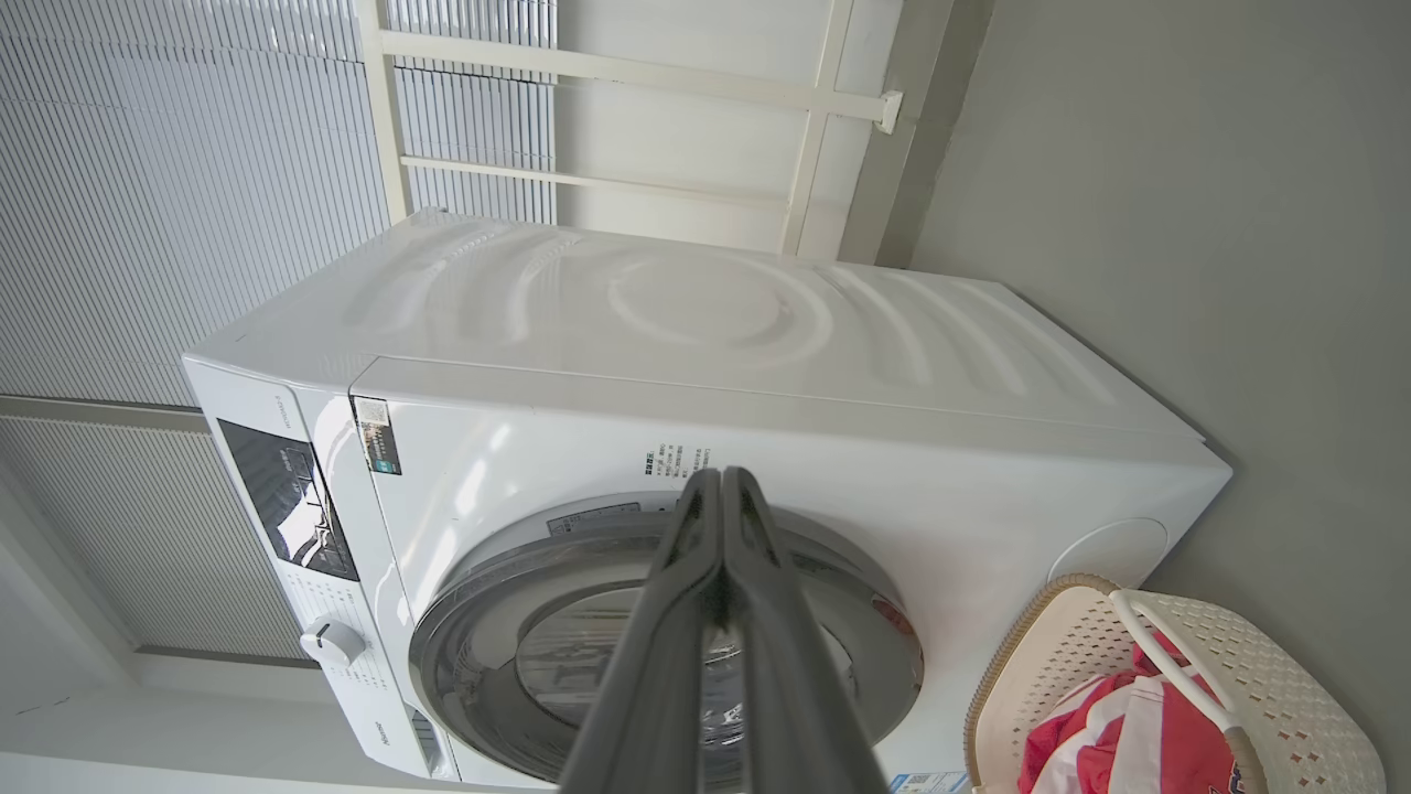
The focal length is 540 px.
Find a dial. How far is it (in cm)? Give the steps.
Position in the image: (331, 641)
Edge pixels: (312, 623), (351, 662)
Apparent size = √((351 - 312)² + (662 - 623)²) = 55 px
True size ≈ 5.5 cm
Depth = focal length × true size / apparent size = 540 × 5.5 / 55 = 54.0 cm
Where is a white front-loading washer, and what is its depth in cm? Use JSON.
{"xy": [718, 320], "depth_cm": 53.3}
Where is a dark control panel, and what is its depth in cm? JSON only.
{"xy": [288, 496], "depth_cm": 43.6}
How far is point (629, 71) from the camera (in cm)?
105.8
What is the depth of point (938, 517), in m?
0.440
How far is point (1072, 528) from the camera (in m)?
0.448
